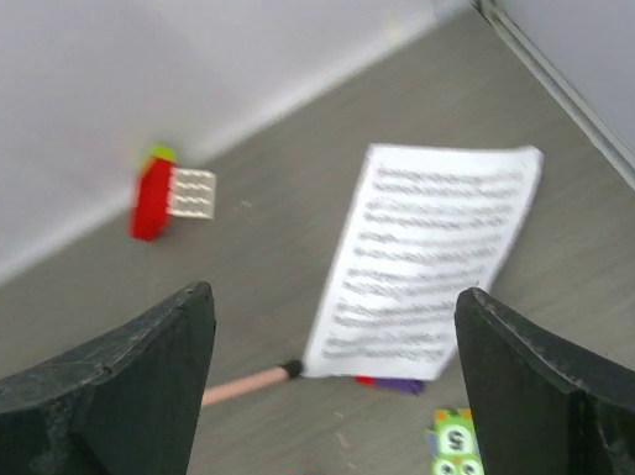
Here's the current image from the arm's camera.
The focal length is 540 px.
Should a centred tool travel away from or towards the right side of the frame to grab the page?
Towards.
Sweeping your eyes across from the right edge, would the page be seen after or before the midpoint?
Before.
